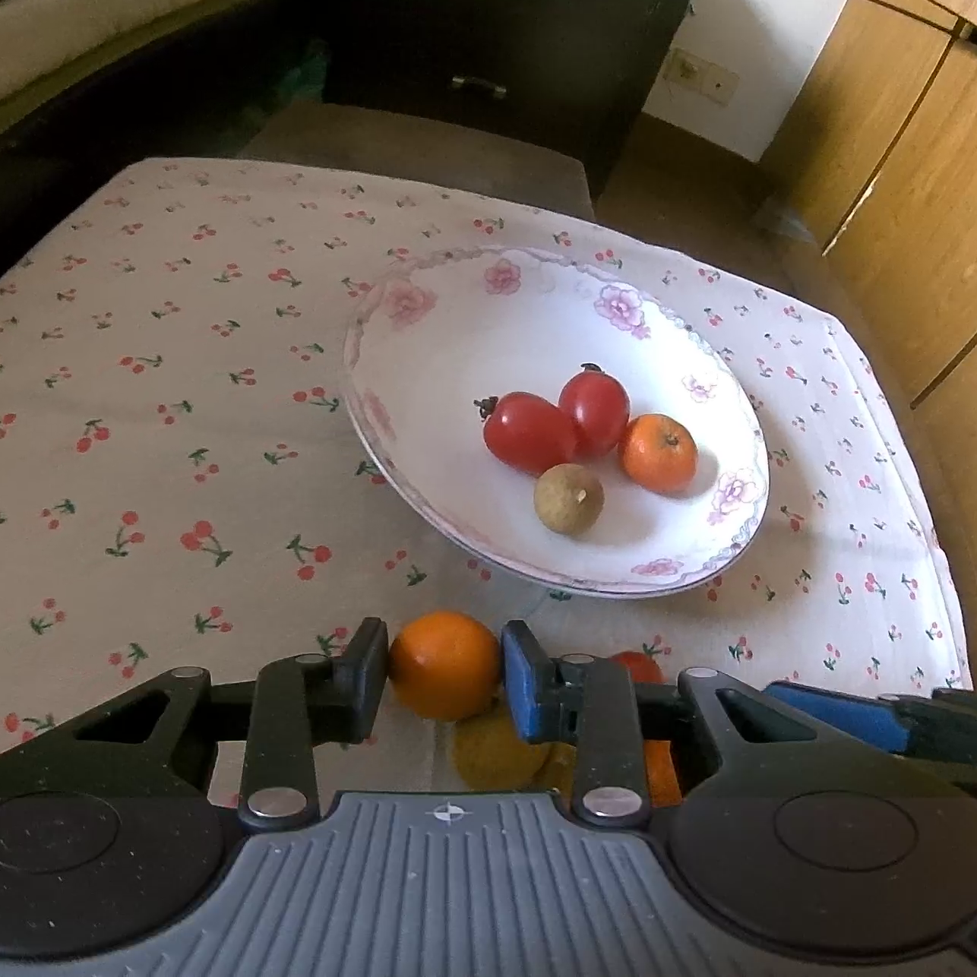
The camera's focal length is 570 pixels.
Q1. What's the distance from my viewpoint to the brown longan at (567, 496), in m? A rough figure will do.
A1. 0.19

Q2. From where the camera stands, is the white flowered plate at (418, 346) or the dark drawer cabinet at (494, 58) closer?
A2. white flowered plate

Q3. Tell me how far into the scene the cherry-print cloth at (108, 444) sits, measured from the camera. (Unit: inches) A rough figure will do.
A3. 8

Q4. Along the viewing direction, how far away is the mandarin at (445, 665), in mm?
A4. 141

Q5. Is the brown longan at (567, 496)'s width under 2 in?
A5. Yes

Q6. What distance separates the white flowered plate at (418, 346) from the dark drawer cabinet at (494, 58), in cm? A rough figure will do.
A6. 83

